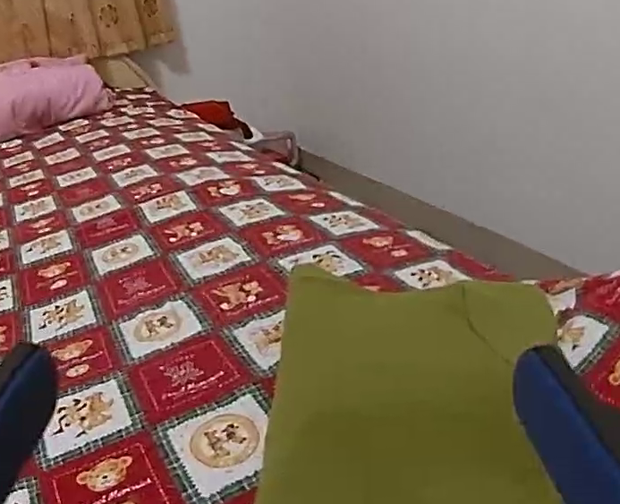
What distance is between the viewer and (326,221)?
725mm

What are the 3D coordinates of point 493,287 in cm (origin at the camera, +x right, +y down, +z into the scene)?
(15.2, 3.2, 43.9)

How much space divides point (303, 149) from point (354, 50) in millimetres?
644

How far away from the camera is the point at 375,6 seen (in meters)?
1.604

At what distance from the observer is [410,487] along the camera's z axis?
287 millimetres

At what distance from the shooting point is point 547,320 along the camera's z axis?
0.385 meters

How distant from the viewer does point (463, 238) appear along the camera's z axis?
1.681 m

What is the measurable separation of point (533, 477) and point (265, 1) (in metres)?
2.149

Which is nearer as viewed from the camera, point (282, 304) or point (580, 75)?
point (282, 304)

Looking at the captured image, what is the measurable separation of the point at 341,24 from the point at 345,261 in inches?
55.32

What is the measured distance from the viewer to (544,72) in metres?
1.192

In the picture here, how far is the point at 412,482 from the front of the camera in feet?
0.947

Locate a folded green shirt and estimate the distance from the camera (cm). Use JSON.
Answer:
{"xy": [409, 422], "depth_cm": 31.4}

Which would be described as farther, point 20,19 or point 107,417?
point 20,19

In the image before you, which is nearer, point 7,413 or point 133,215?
point 7,413

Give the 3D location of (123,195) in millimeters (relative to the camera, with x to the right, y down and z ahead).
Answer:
(-299, -87, 844)

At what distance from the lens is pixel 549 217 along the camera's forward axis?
4.434ft

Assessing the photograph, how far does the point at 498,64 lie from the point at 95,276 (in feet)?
3.716

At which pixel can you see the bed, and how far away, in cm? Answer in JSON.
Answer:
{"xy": [28, 226], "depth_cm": 78.5}
